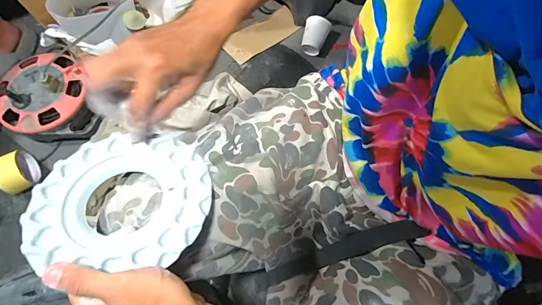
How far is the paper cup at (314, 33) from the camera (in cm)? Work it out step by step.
Opposite edges: (323, 17), (305, 54)
Real size: about 11.5 cm
Apparent size = sqrt((323 - 305)^2 + (54 - 17)^2) = 41 px
Focal length: about 340 px
Depth = focal length * real size / apparent size = 340 * 11.5 / 41 = 95.4 cm
